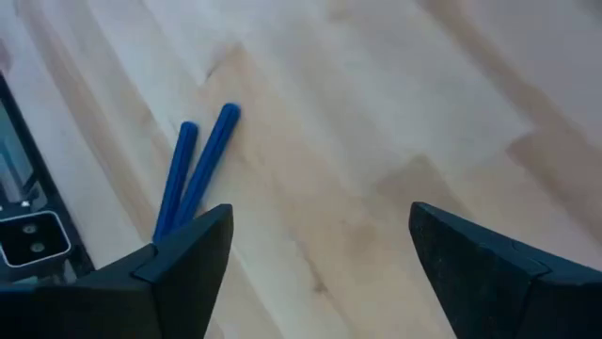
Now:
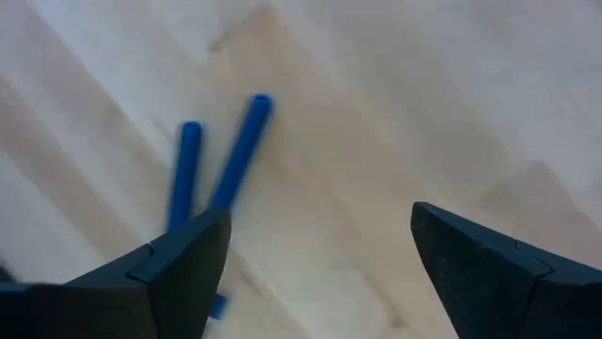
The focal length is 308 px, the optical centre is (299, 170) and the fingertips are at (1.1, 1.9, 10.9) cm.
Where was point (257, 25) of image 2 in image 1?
[236, 58]
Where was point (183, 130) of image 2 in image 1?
[184, 127]
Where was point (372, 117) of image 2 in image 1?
[305, 122]
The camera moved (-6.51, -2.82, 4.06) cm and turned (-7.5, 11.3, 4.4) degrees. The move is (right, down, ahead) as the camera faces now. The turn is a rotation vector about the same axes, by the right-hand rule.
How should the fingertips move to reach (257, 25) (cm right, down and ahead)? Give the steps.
Same point in image 1: (236, 58)
Lens distortion: small
Corrected for the turn = (236, 58) rotated by (7.5, -11.3, -4.4) degrees = (151, 8)
Parallax in x = 151 - 257 = -106 px
Pixels from centre = 151 - 299 = -148 px
Depth = (focal length · move right - pixels from centre · move ahead) / parallax = (308 · (-6.51) - (-148) · 4.06) / (-106) = (-2005.08 - (-600.88)) / (-106) = -1404.2 / (-106) = 13.2 cm
Right of the camera = (x - centre x) · depth / focal length = (257 - 299) · 13.2 / 308 = -1.8 cm
Down from the camera = (y - centre y) · depth / focal length = (25 - 170) · 13.2 / 308 = -6.2 cm
From the fingertips = (right, down, depth) - fingertips = (-1.8, -6.2, 13.2) - (1.1, 1.9, 10.9) = (-2.9, -8.1, 2.3) cm
Between the fingers? no
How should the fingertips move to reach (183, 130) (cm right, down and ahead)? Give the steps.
Same point in image 1: (184, 127)
Lens distortion: small
Corrected for the turn = (184, 127) rotated by (7.5, -11.3, -4.4) degrees = (99, 91)
Parallax in x = 99 - 183 = -84 px
Pixels from centre = 99 - 299 = -200 px
Depth = (focal length · move right - pixels from centre · move ahead) / parallax = (308 · (-6.51) - (-200) · 4.06) / (-84) = (-2005.08 - (-812)) / (-84) = -1193.08 / (-84) = 14.2 cm
Right of the camera = (x - centre x) · depth / focal length = (183 - 299) · 14.2 / 308 = -5.3 cm
Down from the camera = (y - centre y) · depth / focal length = (130 - 170) · 14.2 / 308 = -1.8 cm
From the fingertips = (right, down, depth) - fingertips = (-5.3, -1.8, 14.2) - (1.1, 1.9, 10.9) = (-6.4, -3.7, 3.3) cm
Between the fingers? no
